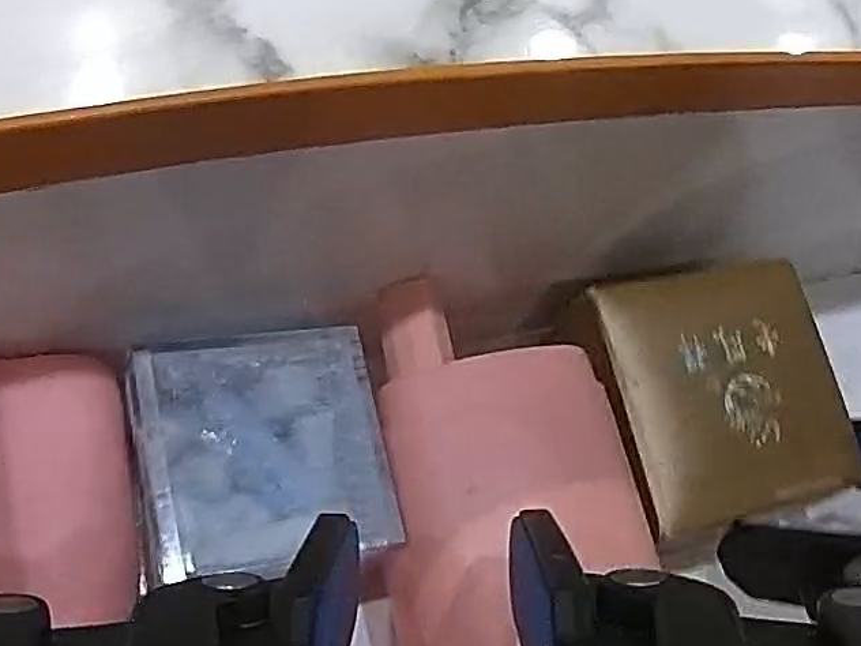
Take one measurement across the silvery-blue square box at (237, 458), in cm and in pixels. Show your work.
Actual size ≈ 4.8 cm
Edge pixels: (136, 472), (380, 439)
Apparent size = √((380 - 136)² + (472 - 439)²) = 246 px
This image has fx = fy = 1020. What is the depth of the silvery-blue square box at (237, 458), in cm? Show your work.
Distance = focal length · actual size / apparent size = 1020 · 4.8 / 246 = 19.9 cm
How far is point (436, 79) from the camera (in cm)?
14.8
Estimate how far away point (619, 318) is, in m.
0.22
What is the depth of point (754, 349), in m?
0.23
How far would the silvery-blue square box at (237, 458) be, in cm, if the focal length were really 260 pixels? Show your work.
Distance = focal length · actual size / apparent size = 260 · 4.8 / 246 = 5.1 cm
